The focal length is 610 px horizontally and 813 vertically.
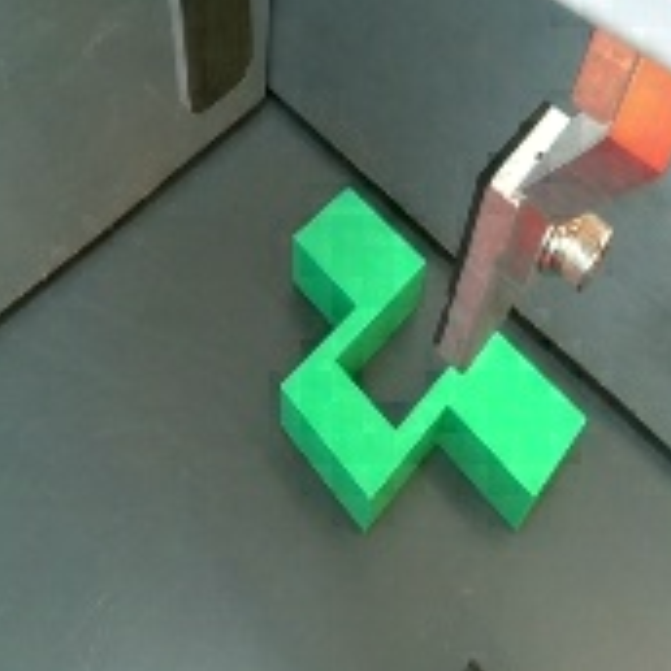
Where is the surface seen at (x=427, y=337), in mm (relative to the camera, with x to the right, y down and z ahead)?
(52, 1, 356)

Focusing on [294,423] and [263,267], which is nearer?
[294,423]

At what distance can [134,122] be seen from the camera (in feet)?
1.226

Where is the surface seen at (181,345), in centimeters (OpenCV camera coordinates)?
(-8.8, 0.4, 34.2)

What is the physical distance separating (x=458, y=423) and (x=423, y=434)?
0.063 feet

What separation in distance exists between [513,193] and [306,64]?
34.0 centimetres

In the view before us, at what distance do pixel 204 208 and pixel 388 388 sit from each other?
0.489 ft

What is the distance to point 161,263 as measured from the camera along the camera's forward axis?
0.368 meters

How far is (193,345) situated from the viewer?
343 mm

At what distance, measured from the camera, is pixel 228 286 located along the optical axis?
1.191ft

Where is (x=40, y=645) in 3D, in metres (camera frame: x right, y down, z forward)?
(-0.133, 0.105, 0.267)

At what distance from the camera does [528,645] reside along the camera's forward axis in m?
0.285

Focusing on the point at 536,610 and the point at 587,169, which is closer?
the point at 587,169

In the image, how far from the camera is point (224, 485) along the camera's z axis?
12.11 inches

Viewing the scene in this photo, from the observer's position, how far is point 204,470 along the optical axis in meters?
0.310

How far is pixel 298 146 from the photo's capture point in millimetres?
420

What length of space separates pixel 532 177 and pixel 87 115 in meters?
0.319

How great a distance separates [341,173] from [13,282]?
21.1 centimetres

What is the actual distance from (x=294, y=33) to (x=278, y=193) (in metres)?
0.093

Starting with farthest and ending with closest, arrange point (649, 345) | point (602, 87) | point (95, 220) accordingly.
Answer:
point (95, 220) > point (649, 345) > point (602, 87)

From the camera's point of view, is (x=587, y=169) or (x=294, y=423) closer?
(x=587, y=169)

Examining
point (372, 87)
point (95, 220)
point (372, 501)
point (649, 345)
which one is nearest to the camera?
point (372, 501)

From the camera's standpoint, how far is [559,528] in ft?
1.020
